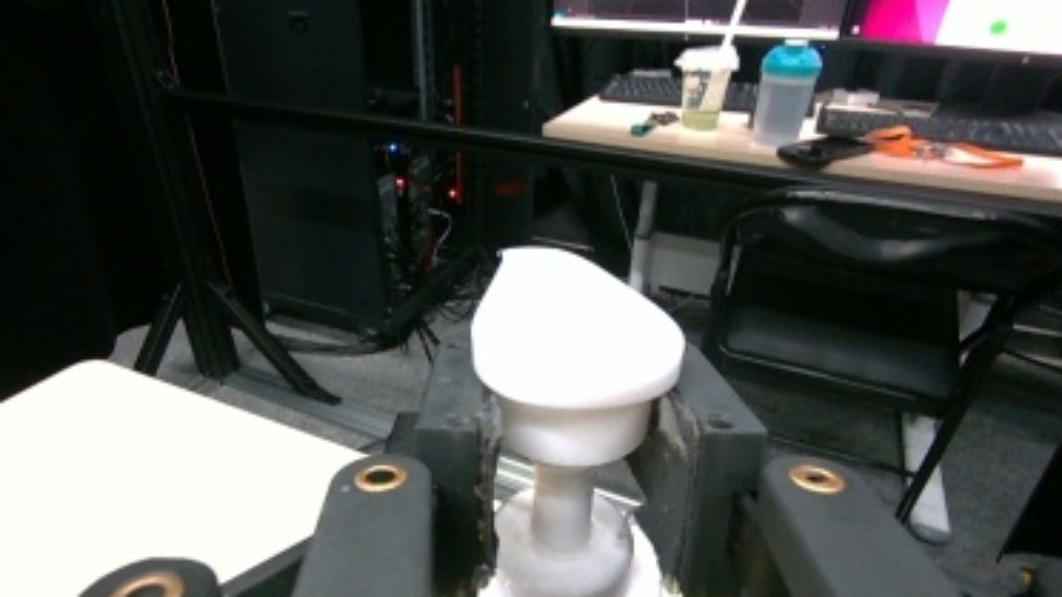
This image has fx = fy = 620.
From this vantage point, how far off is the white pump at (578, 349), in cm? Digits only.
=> 8.5
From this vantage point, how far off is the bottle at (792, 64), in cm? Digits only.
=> 95.7
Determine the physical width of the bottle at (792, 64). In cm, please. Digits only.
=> 7.4
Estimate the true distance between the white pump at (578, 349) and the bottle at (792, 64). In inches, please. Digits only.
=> 42.0
